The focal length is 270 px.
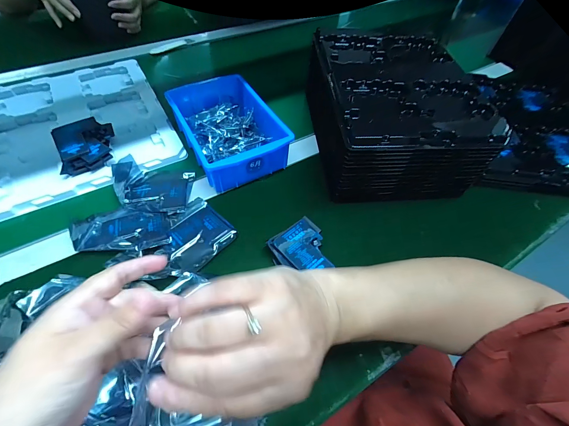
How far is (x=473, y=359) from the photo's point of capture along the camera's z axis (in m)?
0.23

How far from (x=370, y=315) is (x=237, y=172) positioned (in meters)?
0.26

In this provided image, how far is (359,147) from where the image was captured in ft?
1.05

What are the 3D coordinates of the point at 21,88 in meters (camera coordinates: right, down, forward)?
(-0.503, -0.238, 0.514)

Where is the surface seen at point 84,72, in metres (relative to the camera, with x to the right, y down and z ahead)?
(-0.408, -0.286, 0.550)

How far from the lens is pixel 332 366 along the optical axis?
27.7cm

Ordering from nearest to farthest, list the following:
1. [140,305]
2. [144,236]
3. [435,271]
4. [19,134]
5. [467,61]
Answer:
1. [140,305]
2. [435,271]
3. [144,236]
4. [19,134]
5. [467,61]

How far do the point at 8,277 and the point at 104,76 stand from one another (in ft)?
1.42

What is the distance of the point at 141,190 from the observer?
0.40 m

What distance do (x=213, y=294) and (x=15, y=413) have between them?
0.11m

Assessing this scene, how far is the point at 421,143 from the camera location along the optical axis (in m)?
0.33

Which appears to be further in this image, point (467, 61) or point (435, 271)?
point (467, 61)

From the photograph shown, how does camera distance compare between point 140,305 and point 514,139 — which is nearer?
point 140,305

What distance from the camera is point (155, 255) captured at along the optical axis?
23.3 cm

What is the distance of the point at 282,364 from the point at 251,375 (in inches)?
0.64

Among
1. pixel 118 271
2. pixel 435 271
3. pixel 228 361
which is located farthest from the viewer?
pixel 435 271

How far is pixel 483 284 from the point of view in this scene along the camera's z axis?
23.4 cm

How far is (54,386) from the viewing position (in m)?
0.14

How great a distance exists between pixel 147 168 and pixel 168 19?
517mm

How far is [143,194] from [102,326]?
0.864ft

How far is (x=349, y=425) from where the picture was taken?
0.968 feet

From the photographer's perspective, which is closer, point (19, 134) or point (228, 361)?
point (228, 361)

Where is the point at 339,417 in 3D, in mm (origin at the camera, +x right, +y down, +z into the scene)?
(63, 233, 307)
